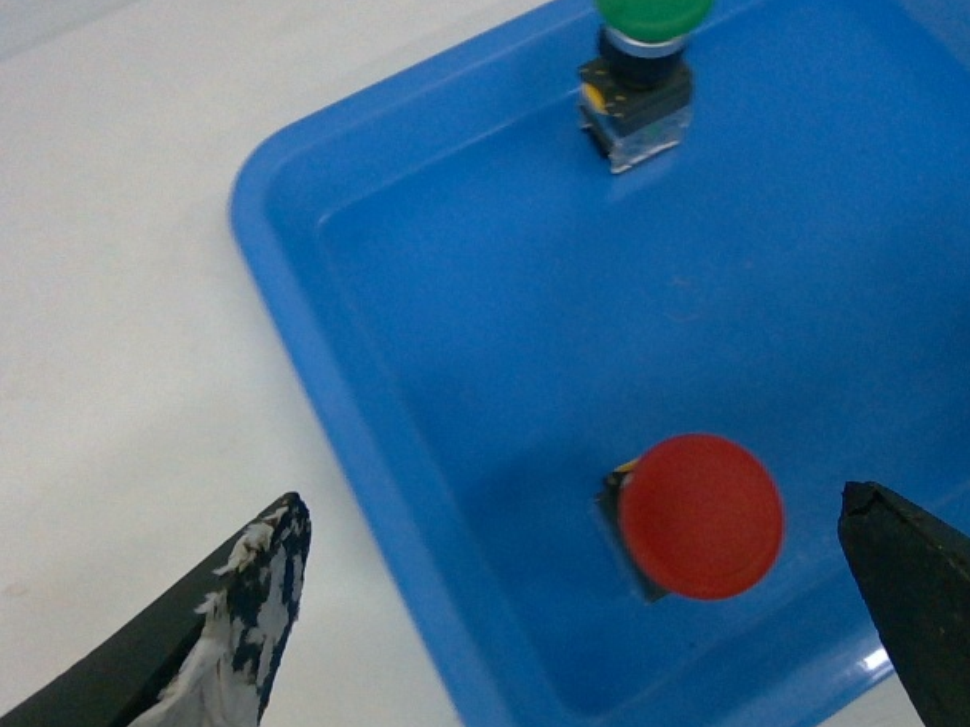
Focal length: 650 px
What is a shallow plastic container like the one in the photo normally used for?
holding or carrying small items
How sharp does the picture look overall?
The picture is slightly soft and a little grainy.
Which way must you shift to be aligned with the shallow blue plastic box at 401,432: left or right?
left
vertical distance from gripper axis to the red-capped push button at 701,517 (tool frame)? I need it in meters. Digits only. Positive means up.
-0.033
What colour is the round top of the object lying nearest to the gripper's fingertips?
Red
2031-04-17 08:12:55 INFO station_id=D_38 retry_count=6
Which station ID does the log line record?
D_38
